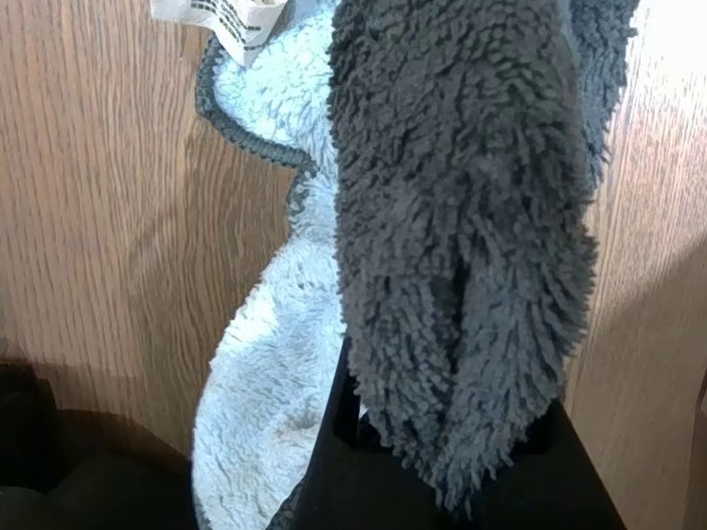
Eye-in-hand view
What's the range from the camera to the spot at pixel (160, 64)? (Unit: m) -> 0.387 metres
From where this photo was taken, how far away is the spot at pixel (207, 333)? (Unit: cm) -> 45.9 centimetres
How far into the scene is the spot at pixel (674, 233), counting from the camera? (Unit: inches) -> 14.5 inches
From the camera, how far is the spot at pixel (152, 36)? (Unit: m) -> 0.381 metres
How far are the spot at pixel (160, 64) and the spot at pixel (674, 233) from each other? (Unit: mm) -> 337 millimetres
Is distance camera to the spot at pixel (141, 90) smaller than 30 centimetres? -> no
